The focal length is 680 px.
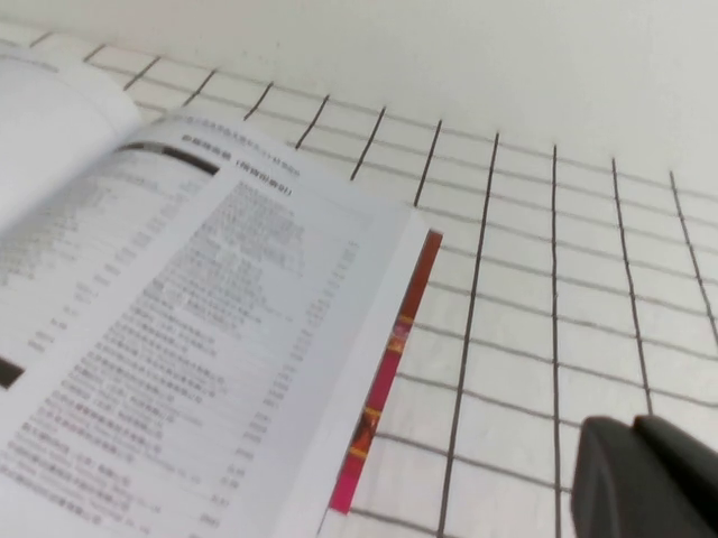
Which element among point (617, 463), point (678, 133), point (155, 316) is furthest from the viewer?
point (678, 133)

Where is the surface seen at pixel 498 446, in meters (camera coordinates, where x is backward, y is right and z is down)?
(-0.311, 0.064, 0.074)

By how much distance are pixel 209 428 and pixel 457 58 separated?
36.0cm

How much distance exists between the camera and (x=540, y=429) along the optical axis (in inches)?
12.70

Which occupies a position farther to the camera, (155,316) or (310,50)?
(310,50)

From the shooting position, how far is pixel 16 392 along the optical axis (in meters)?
0.279

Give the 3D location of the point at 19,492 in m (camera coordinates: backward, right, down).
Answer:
(-0.247, -0.121, 0.075)

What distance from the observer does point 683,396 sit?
1.176 feet

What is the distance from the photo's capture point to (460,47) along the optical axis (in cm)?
51.5

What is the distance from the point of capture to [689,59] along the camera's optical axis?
0.488 m

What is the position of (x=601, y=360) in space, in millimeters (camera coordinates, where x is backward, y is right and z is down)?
(-369, 132, 41)

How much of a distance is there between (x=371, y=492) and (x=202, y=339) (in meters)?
0.106

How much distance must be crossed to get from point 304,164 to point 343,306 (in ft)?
0.473

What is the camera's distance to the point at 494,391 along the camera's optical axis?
336 mm

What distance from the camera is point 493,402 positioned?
0.330m

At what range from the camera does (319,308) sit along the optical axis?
1.146 ft

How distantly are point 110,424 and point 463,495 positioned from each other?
148 millimetres

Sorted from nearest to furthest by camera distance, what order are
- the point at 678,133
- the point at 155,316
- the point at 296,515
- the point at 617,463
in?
the point at 617,463, the point at 296,515, the point at 155,316, the point at 678,133

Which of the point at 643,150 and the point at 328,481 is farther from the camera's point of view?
the point at 643,150

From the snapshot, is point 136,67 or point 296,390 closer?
point 296,390

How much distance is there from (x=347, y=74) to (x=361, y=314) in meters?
0.266

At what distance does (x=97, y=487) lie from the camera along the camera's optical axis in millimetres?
253

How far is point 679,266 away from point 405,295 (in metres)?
0.204
